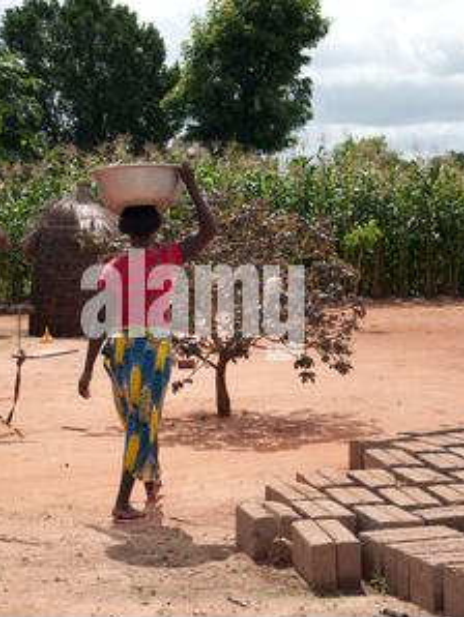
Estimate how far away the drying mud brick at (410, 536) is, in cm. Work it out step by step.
Opposite edges: (362, 552), (463, 535)
Actual size: about 37.5 cm
Size in pixels = sqrt((463 - 362)^2 + (552 - 535)^2) = 102 px
Focal length: about 1160 px
Depth = focal length * actual size / size in pixels = 1160 * 37.5 / 102 = 426.5 cm
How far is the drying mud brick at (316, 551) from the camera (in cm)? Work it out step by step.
Opposite edges: (312, 520), (315, 592)
Actual size: about 25.4 cm
Size in pixels = sqrt((315 - 312)^2 + (592 - 520)^2) = 72 px
Depth = focal length * actual size / size in pixels = 1160 * 25.4 / 72 = 409.2 cm
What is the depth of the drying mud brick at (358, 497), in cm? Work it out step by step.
Opposite edges: (325, 491), (383, 501)
Actual size: about 23.8 cm
Size in pixels = sqrt((383 - 325)^2 + (501 - 491)^2) = 59 px
Depth = focal length * actual size / size in pixels = 1160 * 23.8 / 59 = 467.9 cm
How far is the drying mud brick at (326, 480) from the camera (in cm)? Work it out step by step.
Opposite edges: (295, 479), (355, 483)
Actual size: about 26.6 cm
Size in pixels = sqrt((355 - 295)^2 + (483 - 479)^2) = 60 px
Depth = focal length * actual size / size in pixels = 1160 * 26.6 / 60 = 514.3 cm
